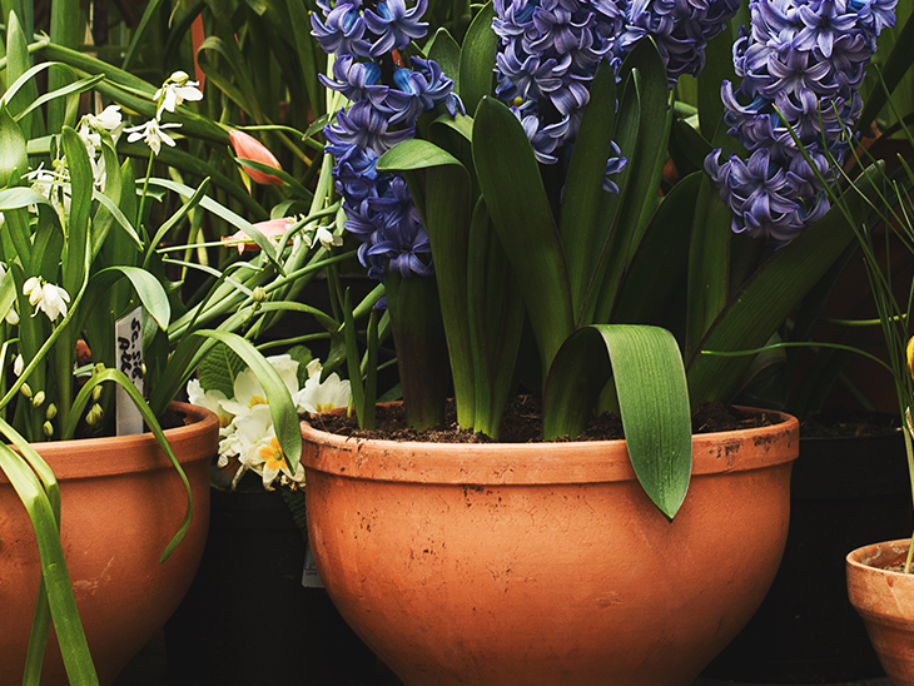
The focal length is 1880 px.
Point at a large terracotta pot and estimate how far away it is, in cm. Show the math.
Location: (546, 572)
Edge pixels: (321, 568), (771, 572)
Span in pixels = sqrt((771 - 321)**2 + (572 - 568)**2) = 450 px
Physical span ~ 21.3 cm
Depth = focal length * physical span / span in pixels = 1880 * 21.3 / 450 = 89.0 cm
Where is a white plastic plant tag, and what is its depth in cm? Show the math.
Location: (129, 368)
Edge pixels: (128, 435), (135, 307)
Span in pixels = sqrt((135 - 128)**2 + (435 - 307)**2) = 128 px
Physical span ~ 6.4 cm
Depth = focal length * physical span / span in pixels = 1880 * 6.4 / 128 = 94.0 cm
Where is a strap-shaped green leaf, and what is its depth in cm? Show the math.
Location: (523, 222)
Edge pixels: (487, 98), (547, 368)
Span in pixels = sqrt((547 - 487)**2 + (368 - 98)**2) = 277 px
Physical span ~ 13.0 cm
Depth = focal length * physical span / span in pixels = 1880 * 13.0 / 277 = 88.2 cm
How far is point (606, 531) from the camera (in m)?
0.871
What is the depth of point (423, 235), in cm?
93.8
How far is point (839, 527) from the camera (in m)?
1.015
